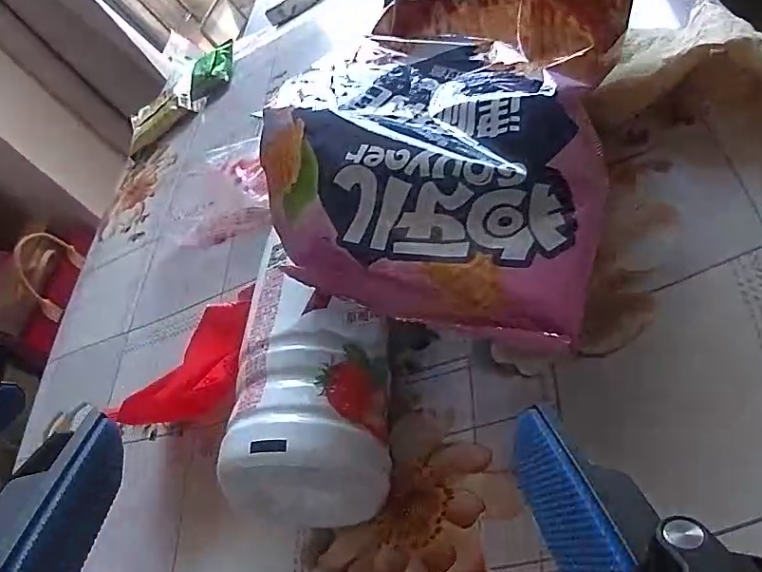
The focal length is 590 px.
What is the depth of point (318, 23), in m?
0.581
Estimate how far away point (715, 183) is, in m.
0.207
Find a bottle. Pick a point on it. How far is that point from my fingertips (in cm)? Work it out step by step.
Where the fingertips would meet: pixel (319, 428), depth ≈ 12.9 cm
Bottle: pixel (306, 438), depth ≈ 19.9 cm
Forward = object depth - fingertip depth = 19.9 - 12.9 = 7.0 cm
Right of the fingertips ≈ -0.4 cm
Down from the fingertips ≈ 2.3 cm
Distance = √(forward² + right² + down²) = √(7.0² + (-0.4)² + 2.3²) = 7.4 cm
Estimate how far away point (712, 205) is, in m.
0.204
